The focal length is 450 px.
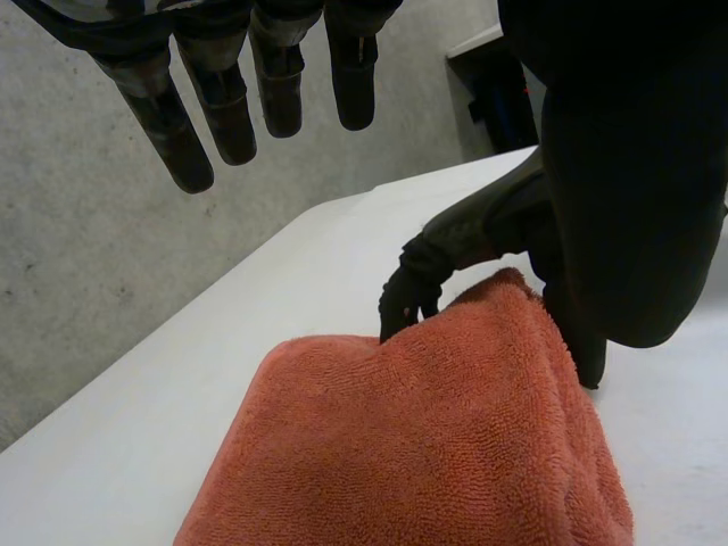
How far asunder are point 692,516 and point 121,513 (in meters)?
0.35

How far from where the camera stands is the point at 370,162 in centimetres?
118.3

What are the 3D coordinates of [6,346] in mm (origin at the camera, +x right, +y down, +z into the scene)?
(-436, 85, 538)

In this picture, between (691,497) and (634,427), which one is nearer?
(691,497)

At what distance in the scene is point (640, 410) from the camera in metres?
0.24

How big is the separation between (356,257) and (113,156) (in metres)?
0.40

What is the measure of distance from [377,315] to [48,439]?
40.2 centimetres

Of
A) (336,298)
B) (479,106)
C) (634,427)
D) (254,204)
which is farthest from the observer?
(479,106)

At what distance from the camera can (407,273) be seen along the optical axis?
0.885 ft

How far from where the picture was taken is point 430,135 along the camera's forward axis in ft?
4.83

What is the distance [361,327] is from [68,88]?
1.802 feet

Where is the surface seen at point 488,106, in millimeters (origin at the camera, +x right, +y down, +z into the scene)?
(508, -703, 1832)

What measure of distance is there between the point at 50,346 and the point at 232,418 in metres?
0.36

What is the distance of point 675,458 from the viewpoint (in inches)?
8.18

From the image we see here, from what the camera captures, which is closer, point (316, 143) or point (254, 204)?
point (254, 204)

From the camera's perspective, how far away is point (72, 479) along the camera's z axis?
1.311ft

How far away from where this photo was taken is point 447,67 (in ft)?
5.36

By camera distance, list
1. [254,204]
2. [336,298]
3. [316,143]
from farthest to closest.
[316,143], [254,204], [336,298]

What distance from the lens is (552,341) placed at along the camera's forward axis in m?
0.22

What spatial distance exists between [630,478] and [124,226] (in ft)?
2.24

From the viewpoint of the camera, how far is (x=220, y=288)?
2.401 ft

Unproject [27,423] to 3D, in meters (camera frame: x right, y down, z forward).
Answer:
(-0.417, 0.182, 0.547)

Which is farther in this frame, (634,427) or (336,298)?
(336,298)
